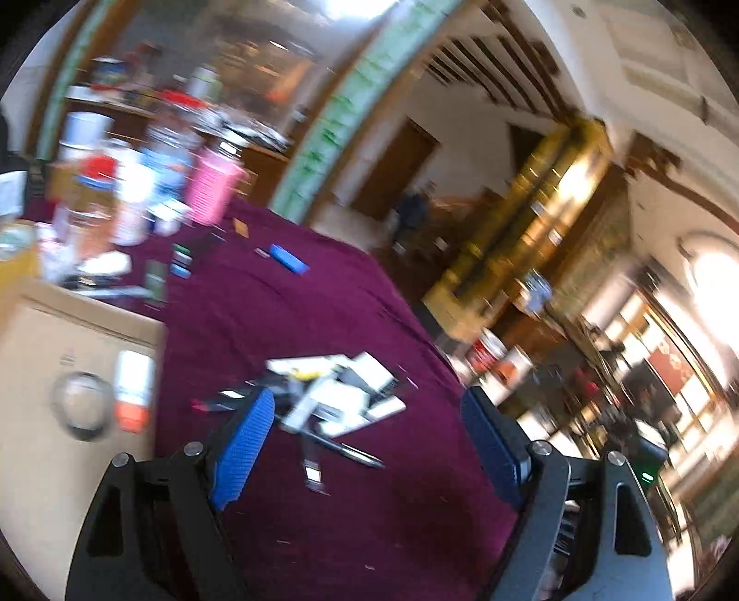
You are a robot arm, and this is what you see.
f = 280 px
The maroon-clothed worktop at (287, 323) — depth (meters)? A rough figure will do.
0.40
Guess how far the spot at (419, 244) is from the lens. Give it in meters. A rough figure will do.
3.53
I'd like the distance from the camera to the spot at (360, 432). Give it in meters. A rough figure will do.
0.32
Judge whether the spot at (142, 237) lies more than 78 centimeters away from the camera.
no
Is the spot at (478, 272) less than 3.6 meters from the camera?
yes
